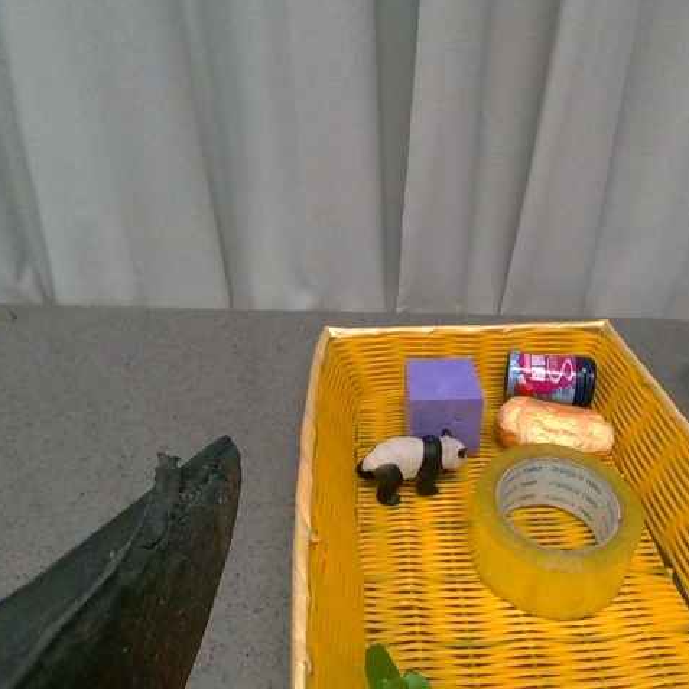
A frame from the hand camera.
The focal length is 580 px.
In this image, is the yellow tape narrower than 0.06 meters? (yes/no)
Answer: no
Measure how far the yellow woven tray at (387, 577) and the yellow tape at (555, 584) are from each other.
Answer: 0.11 meters
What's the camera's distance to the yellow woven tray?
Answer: 0.39 meters
